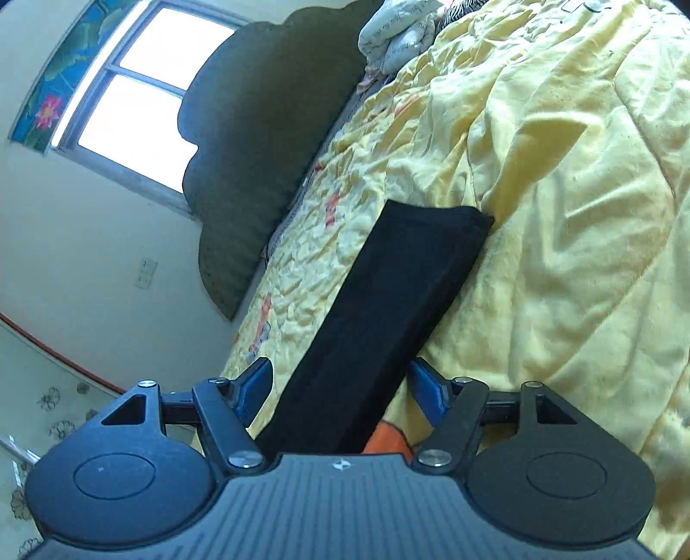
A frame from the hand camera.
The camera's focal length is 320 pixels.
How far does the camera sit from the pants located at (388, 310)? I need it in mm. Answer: 200
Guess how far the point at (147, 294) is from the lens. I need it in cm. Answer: 152.1
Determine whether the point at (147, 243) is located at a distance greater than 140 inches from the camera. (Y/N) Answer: N
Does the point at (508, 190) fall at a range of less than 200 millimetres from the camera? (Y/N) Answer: Y
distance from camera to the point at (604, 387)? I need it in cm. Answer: 6.8
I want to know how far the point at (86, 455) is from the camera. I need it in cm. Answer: 4.3
